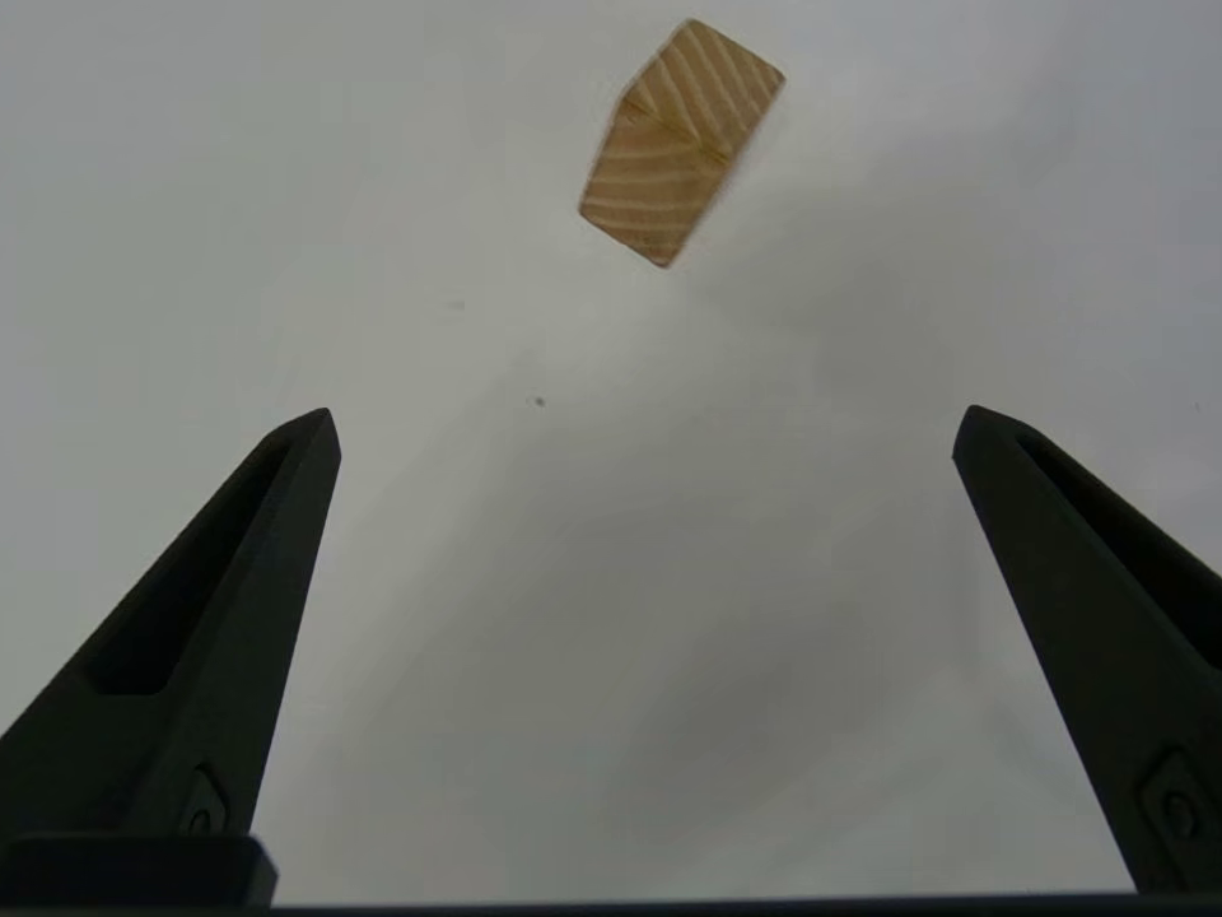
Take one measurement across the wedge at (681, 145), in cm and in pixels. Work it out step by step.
Physical span: about 2.7 cm
Edges: (617, 106), (730, 175)
Span in pixels = sqrt((730 - 617)^2 + (175 - 106)^2) = 132 px
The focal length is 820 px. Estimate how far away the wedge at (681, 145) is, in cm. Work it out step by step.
Depth = focal length * physical span / span in pixels = 820 * 2.7 / 132 = 16.8 cm
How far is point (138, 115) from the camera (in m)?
0.194
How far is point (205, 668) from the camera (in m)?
0.076
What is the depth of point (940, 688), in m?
0.205
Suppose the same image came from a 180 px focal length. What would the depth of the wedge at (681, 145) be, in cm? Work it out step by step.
Depth = focal length * physical span / span in pixels = 180 * 2.7 / 132 = 3.7 cm
